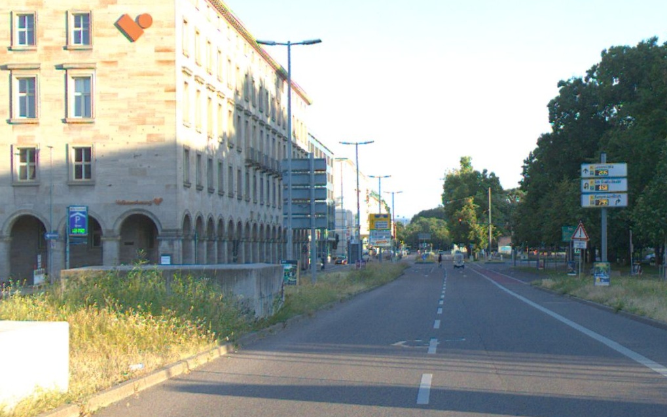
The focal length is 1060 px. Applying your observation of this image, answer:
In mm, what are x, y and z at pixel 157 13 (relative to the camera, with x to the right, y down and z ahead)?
(-11276, -11956, 69925)

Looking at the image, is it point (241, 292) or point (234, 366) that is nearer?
point (234, 366)

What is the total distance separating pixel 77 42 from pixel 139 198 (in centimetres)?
1353

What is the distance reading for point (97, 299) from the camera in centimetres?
1917

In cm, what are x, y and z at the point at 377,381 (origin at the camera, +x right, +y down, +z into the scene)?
(56, 209, 1340)

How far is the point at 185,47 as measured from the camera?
72.8 m

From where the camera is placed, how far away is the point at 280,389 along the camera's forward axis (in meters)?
12.5

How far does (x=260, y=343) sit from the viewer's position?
61.0ft

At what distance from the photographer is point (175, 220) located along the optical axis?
6934 cm

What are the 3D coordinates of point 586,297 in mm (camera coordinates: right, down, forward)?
(9133, 3066, 37613)

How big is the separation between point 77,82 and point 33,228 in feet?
34.2

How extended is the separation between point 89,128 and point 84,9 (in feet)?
24.1

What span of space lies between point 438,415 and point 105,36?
63.2 metres

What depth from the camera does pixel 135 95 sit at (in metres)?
69.9

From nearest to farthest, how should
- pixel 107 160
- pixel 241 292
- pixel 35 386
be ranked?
pixel 35 386 → pixel 241 292 → pixel 107 160

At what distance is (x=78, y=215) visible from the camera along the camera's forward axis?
58.4 m

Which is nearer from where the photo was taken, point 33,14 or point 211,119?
point 33,14

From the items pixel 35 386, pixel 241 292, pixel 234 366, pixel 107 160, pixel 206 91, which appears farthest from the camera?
pixel 206 91

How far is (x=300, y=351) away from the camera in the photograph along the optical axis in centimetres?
1782

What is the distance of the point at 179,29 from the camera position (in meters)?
70.2

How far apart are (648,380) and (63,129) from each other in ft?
200

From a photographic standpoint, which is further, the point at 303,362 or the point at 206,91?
the point at 206,91

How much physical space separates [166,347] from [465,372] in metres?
4.31
